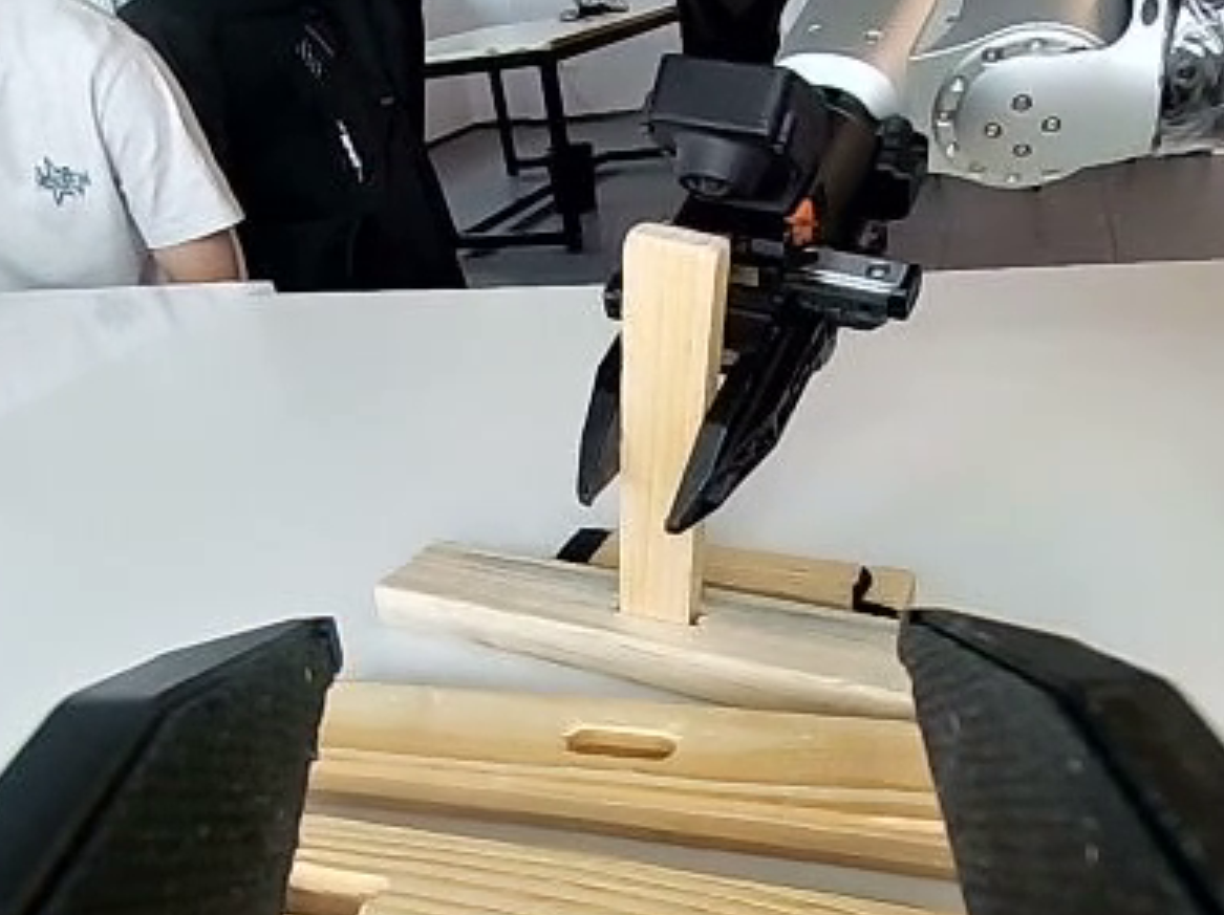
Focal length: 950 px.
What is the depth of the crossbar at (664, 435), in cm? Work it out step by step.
Physical span ≈ 12.2 cm
Edges: (652, 622), (679, 226)
Span in the image = √((679 - 652)² + (622 - 226)²) = 397 px
Depth = focal length × physical span / span in the image = 950 × 12.2 / 397 = 29.2 cm
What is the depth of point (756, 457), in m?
0.29
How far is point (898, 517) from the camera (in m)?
0.37
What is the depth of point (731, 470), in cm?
28.0
